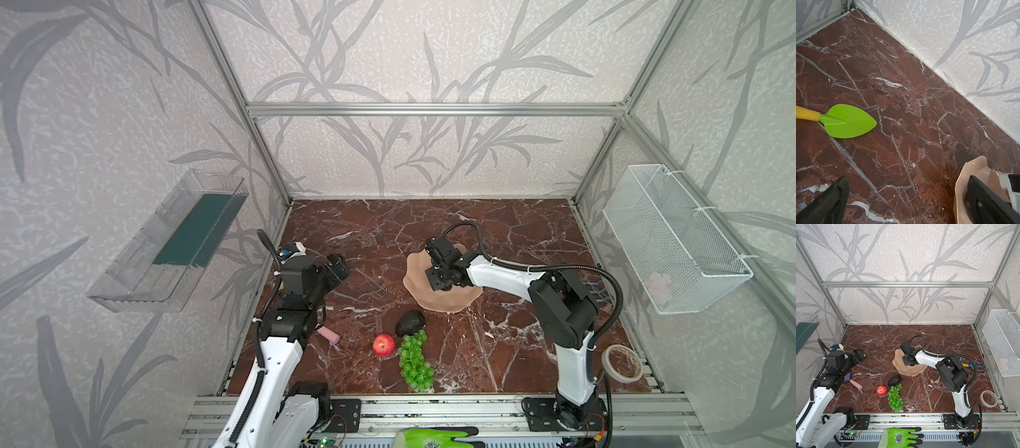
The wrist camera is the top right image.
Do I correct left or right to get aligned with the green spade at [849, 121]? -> left
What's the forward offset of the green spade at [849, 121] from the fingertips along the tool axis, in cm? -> 17.7
